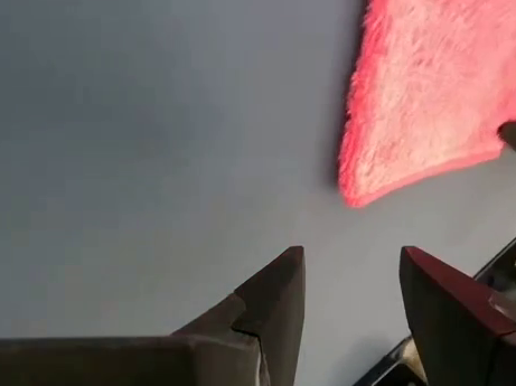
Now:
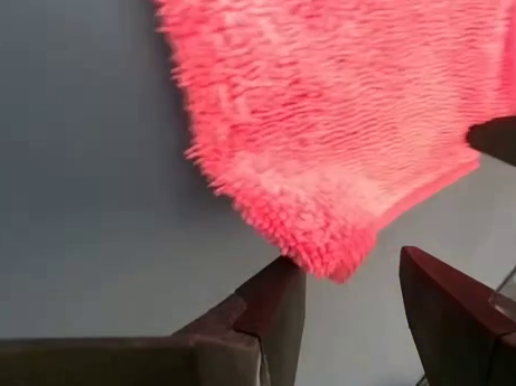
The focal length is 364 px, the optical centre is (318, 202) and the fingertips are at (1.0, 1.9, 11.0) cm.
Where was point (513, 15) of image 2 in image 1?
out of view
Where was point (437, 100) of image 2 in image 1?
[485, 95]
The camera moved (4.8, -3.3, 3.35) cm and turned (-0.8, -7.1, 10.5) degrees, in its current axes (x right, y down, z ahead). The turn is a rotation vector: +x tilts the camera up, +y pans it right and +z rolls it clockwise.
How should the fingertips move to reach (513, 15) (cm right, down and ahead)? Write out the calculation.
Same point in image 1: out of view, so can't triangulate
Estimated depth ~ 14.1 cm
Right of the camera ~ 7.6 cm
Down from the camera ~ -7.4 cm
Offset = (right, down, depth) - fingertips = (7.6, -7.4, 14.1) - (1.0, 1.9, 11.0) = (6.6, -9.3, 3.1) cm
Would the fingertips close on that exact spot? no
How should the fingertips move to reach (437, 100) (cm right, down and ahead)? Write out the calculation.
Same point in image 1: (485, 95)
Lens distortion: small
Without the rotation = (485, 95) rotated by (0.8, 7.1, -10.5) degrees = (519, 47)
Shift in x = 519 - 437 = 82 px
Pixels from centre = 519 - 318 = 201 px
Depth = (focal length * move right - pixels from centre * move ahead) / shift = (364 * 4.8 - 201 * 3.35) / 82 = (1747.2 - 673.35) / 82 = 1073.85 / 82 = 13.1 cm
Right of the camera = (x - centre x) * depth / focal length = (437 - 318) * 13.1 / 364 = 4.3 cm
Down from the camera = (y - centre y) * depth / focal length = (100 - 202) * 13.1 / 364 = -3.7 cm
Offset = (right, down, depth) - fingertips = (4.3, -3.7, 13.1) - (1.0, 1.9, 11.0) = (3.3, -5.6, 2.1) cm
Would the fingertips close on that exact spot? no
